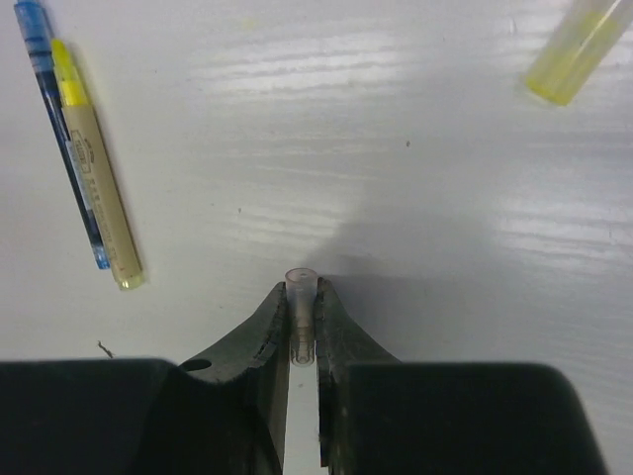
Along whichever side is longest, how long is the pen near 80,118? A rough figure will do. 4 inches
